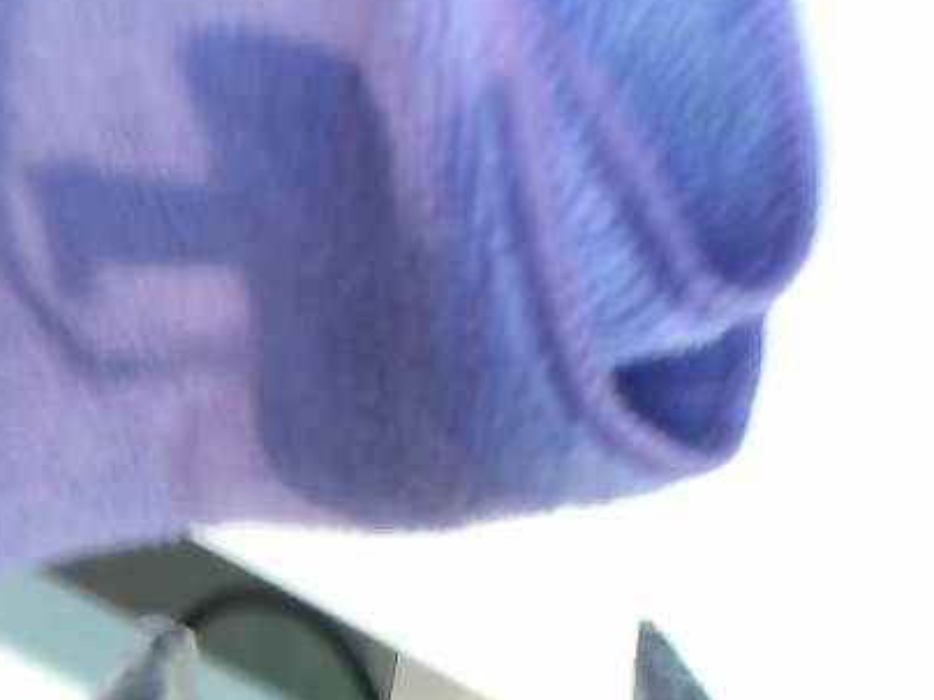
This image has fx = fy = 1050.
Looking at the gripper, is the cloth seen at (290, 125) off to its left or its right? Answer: left
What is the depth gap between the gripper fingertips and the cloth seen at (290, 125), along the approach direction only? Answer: 43 mm
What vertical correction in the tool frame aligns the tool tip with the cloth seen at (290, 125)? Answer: 29 mm up
